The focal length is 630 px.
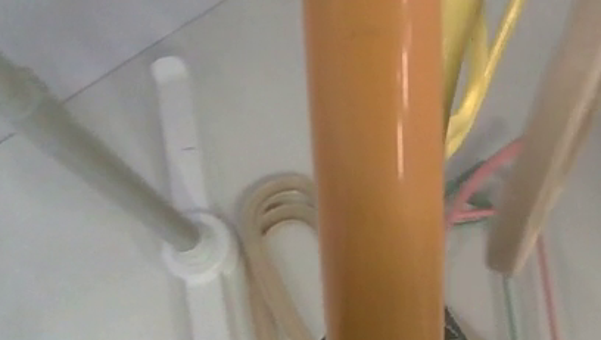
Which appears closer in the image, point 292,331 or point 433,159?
point 433,159

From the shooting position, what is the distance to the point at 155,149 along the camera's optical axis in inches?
23.67

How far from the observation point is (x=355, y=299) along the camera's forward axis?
0.060 m

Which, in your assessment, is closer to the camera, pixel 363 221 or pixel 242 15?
pixel 363 221

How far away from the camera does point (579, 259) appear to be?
0.457m

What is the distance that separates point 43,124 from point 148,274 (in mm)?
255

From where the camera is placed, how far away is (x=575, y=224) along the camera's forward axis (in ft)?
1.537

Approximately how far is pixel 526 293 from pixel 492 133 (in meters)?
0.138

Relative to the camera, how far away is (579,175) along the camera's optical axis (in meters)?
0.481

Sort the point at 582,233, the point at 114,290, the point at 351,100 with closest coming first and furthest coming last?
1. the point at 351,100
2. the point at 582,233
3. the point at 114,290

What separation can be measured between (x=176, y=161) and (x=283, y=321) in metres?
0.172

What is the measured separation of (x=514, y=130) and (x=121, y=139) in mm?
354

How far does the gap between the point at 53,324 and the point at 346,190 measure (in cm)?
56.5

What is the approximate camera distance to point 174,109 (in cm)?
59.6

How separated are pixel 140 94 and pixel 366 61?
23.45 inches

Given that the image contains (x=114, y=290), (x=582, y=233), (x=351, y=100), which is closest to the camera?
(x=351, y=100)

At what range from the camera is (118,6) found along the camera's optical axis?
59.6cm

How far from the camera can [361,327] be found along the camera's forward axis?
2.40 inches

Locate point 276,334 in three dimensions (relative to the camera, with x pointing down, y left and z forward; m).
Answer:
(0.131, 0.018, 0.500)

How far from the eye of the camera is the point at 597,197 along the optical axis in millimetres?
471

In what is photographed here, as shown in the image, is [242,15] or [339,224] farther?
[242,15]

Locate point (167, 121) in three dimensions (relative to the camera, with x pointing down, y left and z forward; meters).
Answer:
(-0.041, 0.114, 0.592)

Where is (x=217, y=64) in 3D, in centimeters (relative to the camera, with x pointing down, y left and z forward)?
(-9.6, 7.3, 61.7)
